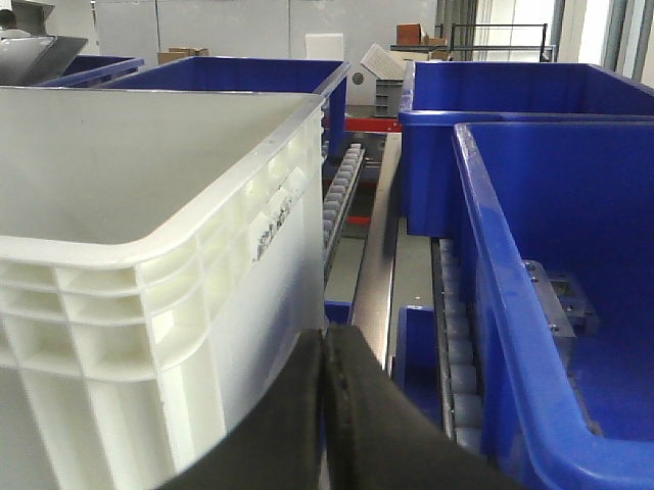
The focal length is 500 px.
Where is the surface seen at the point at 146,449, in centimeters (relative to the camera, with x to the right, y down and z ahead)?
(-7.7, 9.4, 21.6)

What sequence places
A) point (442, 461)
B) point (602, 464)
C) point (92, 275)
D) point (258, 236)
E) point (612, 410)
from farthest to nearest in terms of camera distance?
point (612, 410) > point (258, 236) > point (92, 275) > point (602, 464) > point (442, 461)

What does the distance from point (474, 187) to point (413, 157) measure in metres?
0.270

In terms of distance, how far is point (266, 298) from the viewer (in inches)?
12.15

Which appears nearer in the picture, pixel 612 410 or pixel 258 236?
pixel 258 236

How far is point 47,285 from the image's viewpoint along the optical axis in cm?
17.7

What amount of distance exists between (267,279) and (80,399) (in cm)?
12.7

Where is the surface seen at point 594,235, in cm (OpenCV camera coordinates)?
(30.7, 0.9, 59.3)

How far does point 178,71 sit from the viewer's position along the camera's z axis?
40.10 inches

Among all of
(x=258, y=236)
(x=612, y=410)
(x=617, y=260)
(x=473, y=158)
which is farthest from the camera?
(x=617, y=260)

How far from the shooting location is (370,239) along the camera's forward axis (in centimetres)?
63.2

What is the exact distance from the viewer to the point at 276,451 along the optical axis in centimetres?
7.0

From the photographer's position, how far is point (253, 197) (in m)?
0.260

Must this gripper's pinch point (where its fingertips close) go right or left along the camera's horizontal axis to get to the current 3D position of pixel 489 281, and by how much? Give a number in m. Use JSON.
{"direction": "right", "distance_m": 0.084}

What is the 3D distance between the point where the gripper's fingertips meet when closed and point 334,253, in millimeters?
578

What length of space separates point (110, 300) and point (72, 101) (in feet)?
1.078

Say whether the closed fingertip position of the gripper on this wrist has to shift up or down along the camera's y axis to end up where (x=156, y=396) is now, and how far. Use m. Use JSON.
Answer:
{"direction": "down", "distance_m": 0.037}

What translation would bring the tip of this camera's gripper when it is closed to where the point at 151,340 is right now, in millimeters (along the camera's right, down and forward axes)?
(-67, 13, 73)

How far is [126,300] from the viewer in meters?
0.185

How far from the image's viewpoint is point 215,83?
3.533 feet

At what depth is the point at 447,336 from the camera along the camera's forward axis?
18.46 inches

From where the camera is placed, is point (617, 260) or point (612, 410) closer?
point (612, 410)

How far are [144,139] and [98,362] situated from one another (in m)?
0.292

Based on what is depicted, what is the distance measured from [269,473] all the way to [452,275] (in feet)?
1.793

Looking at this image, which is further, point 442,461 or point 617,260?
point 617,260

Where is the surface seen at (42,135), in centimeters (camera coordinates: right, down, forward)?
(-25.9, -8.4, 46.4)

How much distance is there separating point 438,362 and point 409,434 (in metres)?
0.380
